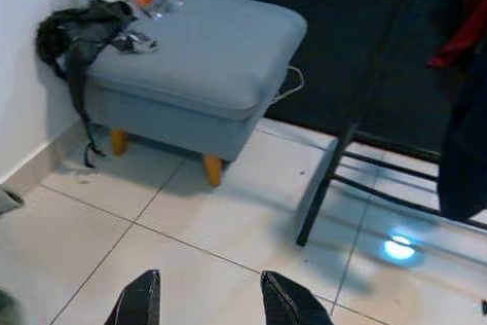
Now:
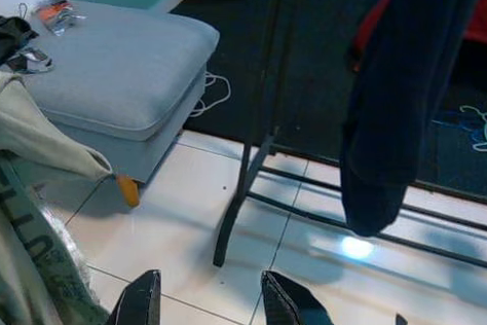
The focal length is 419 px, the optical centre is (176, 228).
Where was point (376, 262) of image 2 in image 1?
[460, 250]
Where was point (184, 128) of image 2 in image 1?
[264, 114]
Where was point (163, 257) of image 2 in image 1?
[247, 235]
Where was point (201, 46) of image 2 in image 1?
[294, 34]
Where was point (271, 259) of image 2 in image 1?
[353, 242]
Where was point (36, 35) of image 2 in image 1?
[136, 19]
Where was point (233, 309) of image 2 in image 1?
[318, 285]
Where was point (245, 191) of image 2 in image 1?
[330, 174]
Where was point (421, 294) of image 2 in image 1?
out of view
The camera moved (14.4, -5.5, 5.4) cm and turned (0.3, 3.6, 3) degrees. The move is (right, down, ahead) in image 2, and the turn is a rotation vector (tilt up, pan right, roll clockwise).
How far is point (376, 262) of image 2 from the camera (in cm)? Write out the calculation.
Match in image 1: (460, 250)
Lens distortion: small
Corrected for the turn = (460, 250) rotated by (-0.3, -3.6, -3) degrees = (424, 238)
Parallax in x = 424 − 376 = 48 px
Pixels from centre = 424 − 176 = 248 px
Depth = (focal length × move right − pixels from centre × move ahead) ÷ parallax = (419 × 14.4 − 248 × 5.4) ÷ 48 = (6033.6 − 1339.2) ÷ 48 = 4694.4 ÷ 48 = 97.8 cm
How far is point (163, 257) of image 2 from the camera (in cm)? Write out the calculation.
Match in image 1: (247, 235)
Lens distortion: small
Corrected for the turn = (247, 235) rotated by (-0.3, -3.6, -3) degrees = (221, 234)
Parallax in x = 221 − 163 = 58 px
Pixels from centre = 221 − 176 = 45 px
Depth = (focal length × move right − pixels from centre × move ahead) ÷ parallax = (419 × 14.4 − 45 × 5.4) ÷ 58 = (6033.6 − 243) ÷ 58 = 5790.6 ÷ 58 = 99.8 cm
